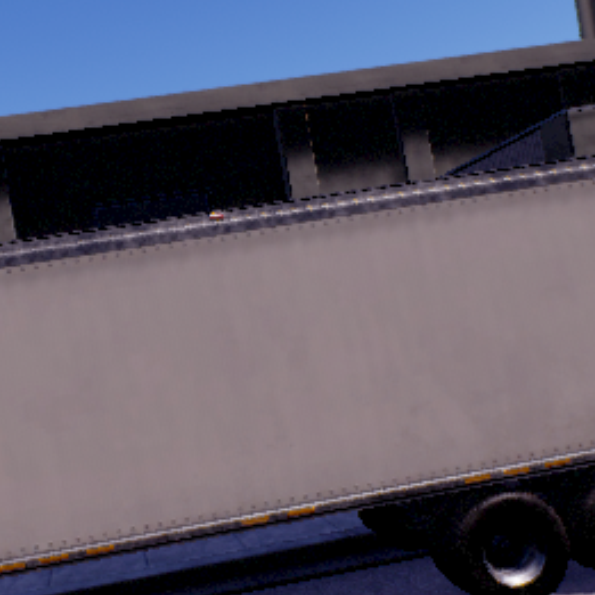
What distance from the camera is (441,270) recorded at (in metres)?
7.14

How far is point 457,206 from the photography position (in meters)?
7.24

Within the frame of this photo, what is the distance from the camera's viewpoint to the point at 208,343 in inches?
255

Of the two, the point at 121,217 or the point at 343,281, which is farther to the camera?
the point at 121,217

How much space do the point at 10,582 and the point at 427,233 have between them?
665 centimetres

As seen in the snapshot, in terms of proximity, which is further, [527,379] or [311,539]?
[311,539]

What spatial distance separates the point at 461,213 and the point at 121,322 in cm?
332

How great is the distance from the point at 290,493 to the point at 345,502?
1.64 ft

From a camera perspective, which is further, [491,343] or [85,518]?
[491,343]

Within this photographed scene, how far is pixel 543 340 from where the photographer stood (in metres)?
7.35

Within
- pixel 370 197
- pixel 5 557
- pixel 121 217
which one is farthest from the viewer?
pixel 121 217

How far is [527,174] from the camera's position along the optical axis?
750cm

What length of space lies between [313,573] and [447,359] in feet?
10.6

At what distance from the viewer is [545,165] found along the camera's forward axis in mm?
7567

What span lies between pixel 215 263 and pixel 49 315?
1557 millimetres

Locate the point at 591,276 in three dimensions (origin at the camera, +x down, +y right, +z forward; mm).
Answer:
(-168, 2670, 7543)

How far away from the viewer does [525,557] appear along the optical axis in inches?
288

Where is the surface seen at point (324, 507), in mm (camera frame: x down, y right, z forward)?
(1885, 201, 6603)

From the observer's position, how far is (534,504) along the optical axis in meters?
7.17

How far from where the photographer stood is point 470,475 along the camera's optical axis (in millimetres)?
7005

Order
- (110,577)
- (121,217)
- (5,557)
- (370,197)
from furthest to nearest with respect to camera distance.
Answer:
(121,217)
(110,577)
(370,197)
(5,557)

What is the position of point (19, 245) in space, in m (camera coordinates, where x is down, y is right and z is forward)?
(-0.46, -2.46, 6.12)

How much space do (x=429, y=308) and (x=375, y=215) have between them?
1.00 metres
